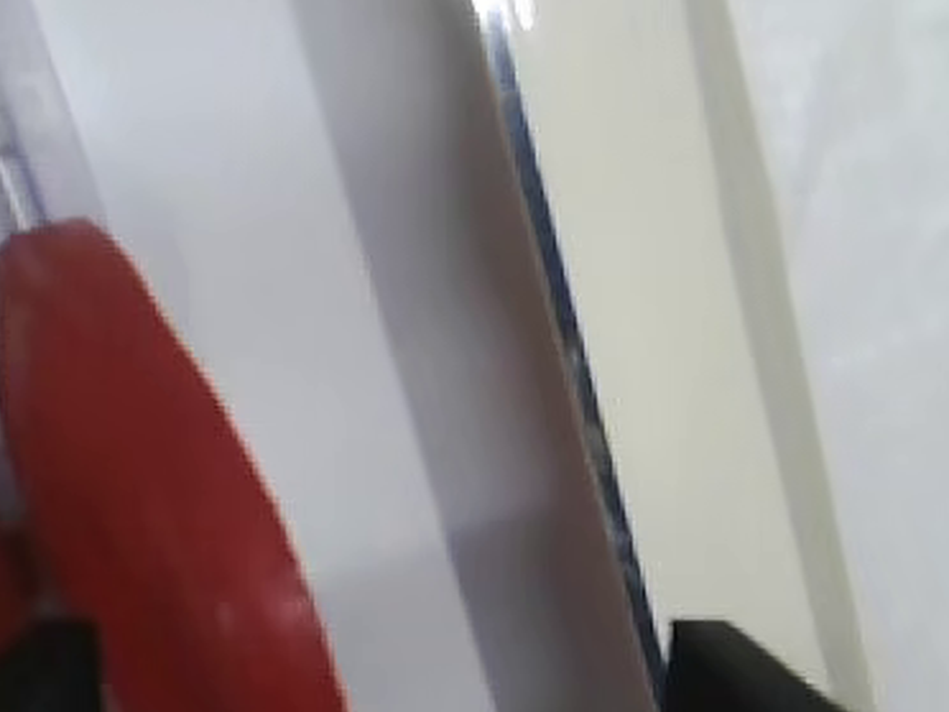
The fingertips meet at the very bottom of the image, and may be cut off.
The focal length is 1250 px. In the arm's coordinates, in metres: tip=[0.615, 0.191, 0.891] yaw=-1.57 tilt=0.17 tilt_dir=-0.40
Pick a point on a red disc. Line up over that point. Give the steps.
Red disc: at (159, 532)
Going straight down, the gripper lands at: (355, 522)
Offset right in the image ~ -0.020 m
Offset up in the image ~ 0.021 m
Image right, in the arm's axes = (cos(yaw), sin(yaw)) = (cos(-1.57), sin(-1.57)) = (0.001, -1.000)
Image up, in the arm's axes = (-sin(yaw), cos(yaw)) = (1.000, 0.001)
Move = offset right * image right + offset up * image up = -0.020 * (0.001, -1.000) + 0.021 * (1.000, 0.001) = (0.021, 0.020) m
Goal = tip + move = (0.615, 0.191) + (0.021, 0.020) = (0.636, 0.211) m
Distance to move = sqrt(0.021**2 + 0.020**2) = 0.029 m
Already lined up (within 0.02 m)? 0.029 >= 0.02, so no
